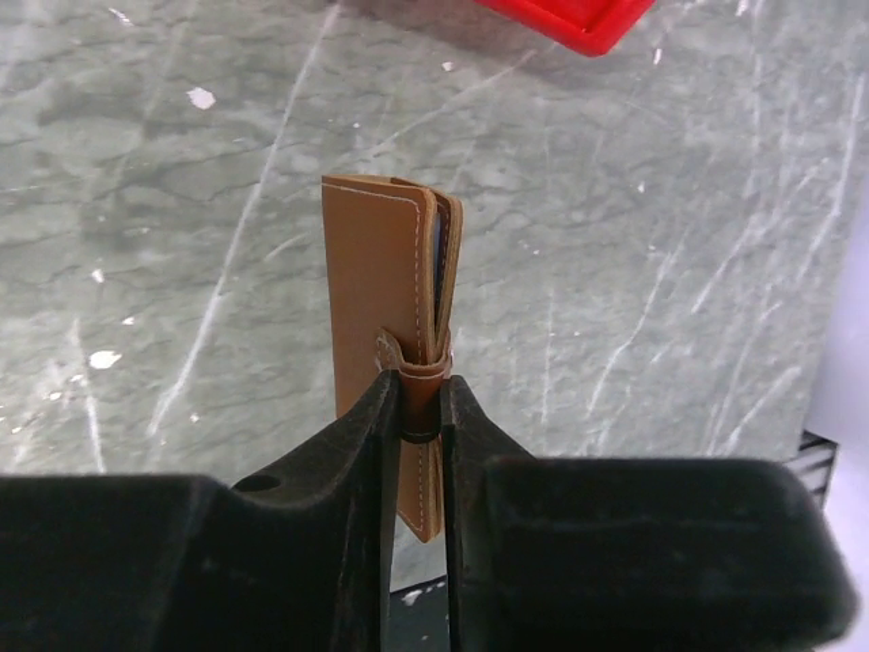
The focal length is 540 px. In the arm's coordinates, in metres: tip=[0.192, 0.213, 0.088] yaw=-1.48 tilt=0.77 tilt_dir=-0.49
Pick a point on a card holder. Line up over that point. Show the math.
Card holder: at (394, 230)
Where the gripper would land: (341, 316)
Offset right in the picture ≈ -0.009 m (measured parallel to the ground, though from here the point appears right of the landing spot)
Offset up in the picture ≈ 0.043 m
Picture right, in the arm's axes = (cos(yaw), sin(yaw)) = (cos(-1.48), sin(-1.48)) = (0.091, -0.996)
Picture up, in the arm's axes = (-sin(yaw), cos(yaw)) = (0.996, 0.091)
Move = offset right × picture right + offset up × picture up = -0.009 × (0.091, -0.996) + 0.043 × (0.996, 0.091) = (0.042, 0.013) m
New position = tip + move = (0.192, 0.213) + (0.042, 0.013) = (0.234, 0.226) m
Length of the move = √(0.042² + 0.013²) = 0.044 m
Lined up already (within 0.02 m)? 0.044 ≥ 0.02, so no
